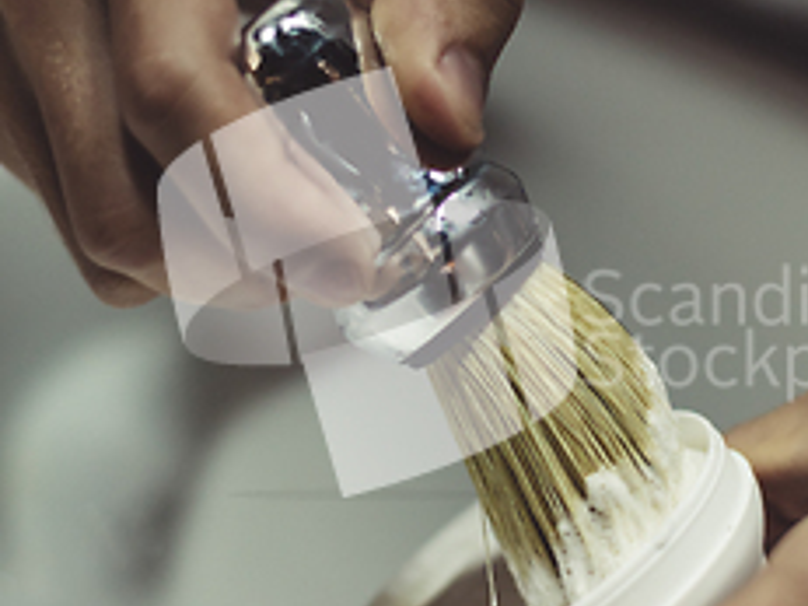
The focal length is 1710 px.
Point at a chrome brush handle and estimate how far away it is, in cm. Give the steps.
Location: (390, 183)
Edge pixels: (274, 5), (480, 320)
Size in pixels = √((480 − 274)² + (320 − 5)²) = 376 px
True size ≈ 6.8 cm
Distance from the camera = focal length × true size / size in pixels = 1710 × 6.8 / 376 = 30.9 cm
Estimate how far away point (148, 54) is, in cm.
32.6
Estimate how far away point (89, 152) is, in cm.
35.8
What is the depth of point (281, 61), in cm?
31.8
